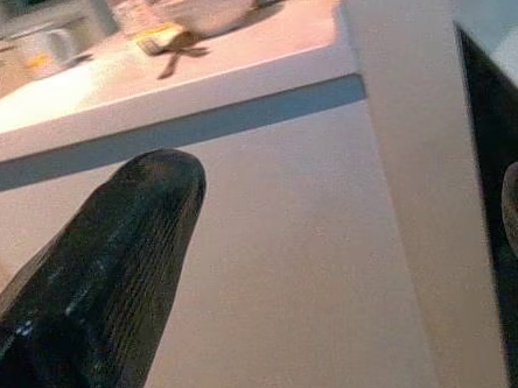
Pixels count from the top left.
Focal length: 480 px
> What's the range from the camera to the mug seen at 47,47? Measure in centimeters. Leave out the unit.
77.9
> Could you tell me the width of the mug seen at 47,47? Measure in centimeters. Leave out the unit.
8.8
